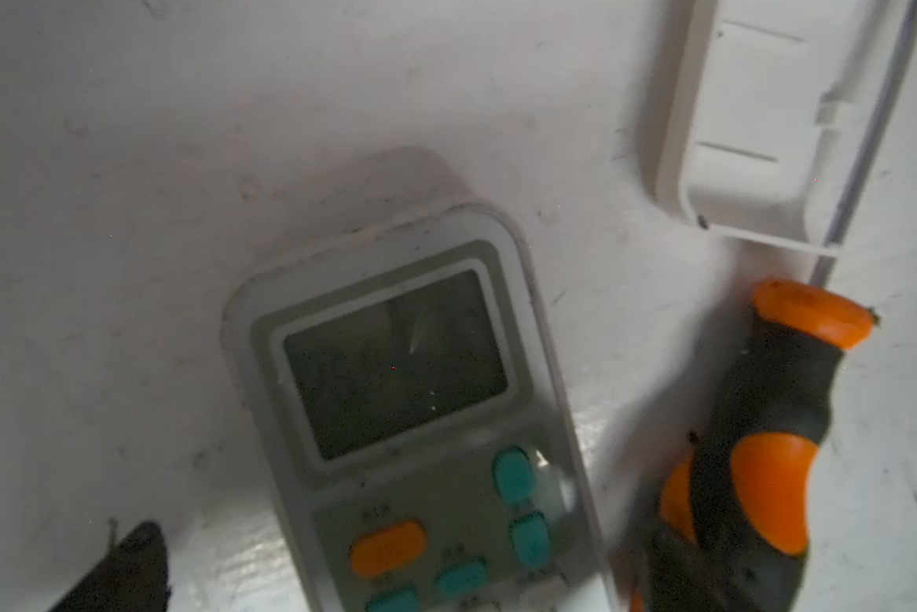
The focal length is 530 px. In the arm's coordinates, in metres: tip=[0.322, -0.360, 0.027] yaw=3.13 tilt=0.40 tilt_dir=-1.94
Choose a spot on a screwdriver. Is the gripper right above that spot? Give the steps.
Screwdriver: at (766, 436)
Spot straight below the gripper: (392, 540)
Error right in the image ≈ 0.073 m
Error up in the image ≈ 0.014 m
Image right, in the arm's axes = (cos(yaw), sin(yaw)) = (cos(3.13), sin(3.13)) = (-1.000, 0.012)
Image up, in the arm's axes = (-sin(yaw), cos(yaw)) = (-0.012, -1.000)
Move = error right · image right + error up · image up = 0.073 · (-1.000, 0.012) + 0.014 · (-0.012, -1.000) = (-0.073, -0.013) m
Target = tip + move = (0.322, -0.360) + (-0.073, -0.013) = (0.249, -0.373) m
Distance to move = √((-0.073)² + (-0.013)²) = 0.074 m
Lined up (within 0.02 m)? 0.074 ≥ 0.02, so no
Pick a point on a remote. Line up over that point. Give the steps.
Remote: at (424, 461)
Spot straight below the gripper: (392, 540)
Error right in the image ≈ 0.006 m
Error up in the image ≈ 0.013 m
Image right, in the arm's axes = (cos(yaw), sin(yaw)) = (cos(3.13), sin(3.13)) = (-1.000, 0.012)
Image up, in the arm's axes = (-sin(yaw), cos(yaw)) = (-0.012, -1.000)
Move = error right · image right + error up · image up = 0.006 · (-1.000, 0.012) + 0.013 · (-0.012, -1.000) = (-0.006, -0.013) m
Target = tip + move = (0.322, -0.360) + (-0.006, -0.013) = (0.316, -0.373) m
Distance to move = √((-0.006)² + (-0.013)²) = 0.014 m
Lined up already (within 0.02 m)? 0.014 < 0.02, so yes
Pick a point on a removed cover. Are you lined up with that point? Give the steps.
Removed cover: at (749, 85)
Spot straight below the gripper: (392, 540)
Error right in the image ≈ 0.075 m
Error up in the image ≈ 0.079 m
Image right, in the arm's axes = (cos(yaw), sin(yaw)) = (cos(3.13), sin(3.13)) = (-1.000, 0.012)
Image up, in the arm's axes = (-sin(yaw), cos(yaw)) = (-0.012, -1.000)
Move = error right · image right + error up · image up = 0.075 · (-1.000, 0.012) + 0.079 · (-0.012, -1.000) = (-0.076, -0.078) m
Target = tip + move = (0.322, -0.360) + (-0.076, -0.078) = (0.246, -0.438) m
Distance to move = √((-0.076)² + (-0.078)²) = 0.109 m
Lined up (within 0.02 m)? 0.109 ≥ 0.02, so no
